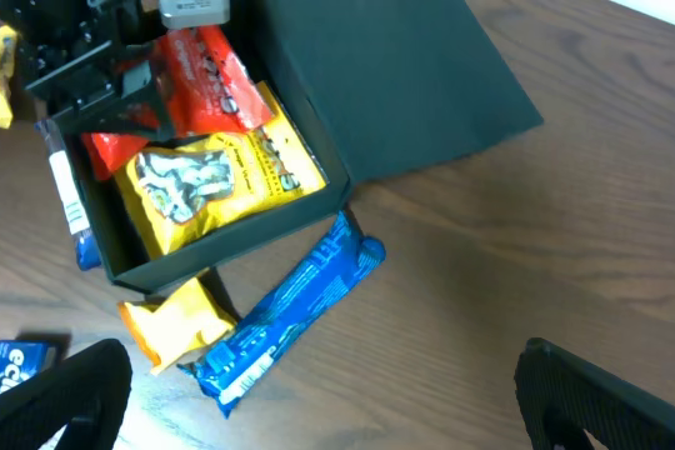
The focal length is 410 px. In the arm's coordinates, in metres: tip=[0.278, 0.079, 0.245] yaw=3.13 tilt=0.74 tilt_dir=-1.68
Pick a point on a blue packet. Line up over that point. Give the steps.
Blue packet: pixel (348, 255)
Going straight down, the gripper lands at: (291, 356)
Error right in the picture ≈ 0.041 m
Error up in the picture ≈ 0.076 m
Picture right, in the arm's axes = (cos(yaw), sin(yaw)) = (cos(3.13), sin(3.13)) = (-1.000, 0.012)
Picture up, in the arm's axes = (-sin(yaw), cos(yaw)) = (-0.012, -1.000)
Move = error right * picture right + error up * picture up = 0.041 * (-1.000, 0.012) + 0.076 * (-0.012, -1.000) = (-0.042, -0.076) m
Target = tip + move = (0.278, 0.079) + (-0.042, -0.076) = (0.236, 0.003) m
Distance to move = sqrt((-0.042)^2 + (-0.076)^2) = 0.087 m
Lined up already (within 0.02 m)? 0.087 >= 0.02, so no
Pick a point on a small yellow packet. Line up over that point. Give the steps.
Small yellow packet: pixel (178, 326)
Going straight down, the gripper lands at: (291, 356)
Error right in the picture ≈ -0.086 m
Error up in the picture ≈ 0.022 m
Picture right, in the arm's axes = (cos(yaw), sin(yaw)) = (cos(3.13), sin(3.13)) = (-1.000, 0.012)
Picture up, in the arm's axes = (-sin(yaw), cos(yaw)) = (-0.012, -1.000)
Move = error right * picture right + error up * picture up = -0.086 * (-1.000, 0.012) + 0.022 * (-0.012, -1.000) = (0.086, -0.023) m
Target = tip + move = (0.278, 0.079) + (0.086, -0.023) = (0.364, 0.056) m
Distance to move = sqrt(0.086^2 + (-0.023)^2) = 0.089 m
Lined up already (within 0.02 m)? 0.089 >= 0.02, so no
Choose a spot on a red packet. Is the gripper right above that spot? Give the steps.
Red packet: pixel (216, 104)
Going straight down, the gripper lands at: (291, 356)
Error right in the picture ≈ -0.066 m
Error up in the picture ≈ 0.196 m
Picture right, in the arm's axes = (cos(yaw), sin(yaw)) = (cos(3.13), sin(3.13)) = (-1.000, 0.012)
Picture up, in the arm's axes = (-sin(yaw), cos(yaw)) = (-0.012, -1.000)
Move = error right * picture right + error up * picture up = -0.066 * (-1.000, 0.012) + 0.196 * (-0.012, -1.000) = (0.064, -0.197) m
Target = tip + move = (0.278, 0.079) + (0.064, -0.197) = (0.342, -0.118) m
Distance to move = sqrt(0.064^2 + (-0.197)^2) = 0.207 m
Lined up (within 0.02 m)? 0.207 >= 0.02, so no
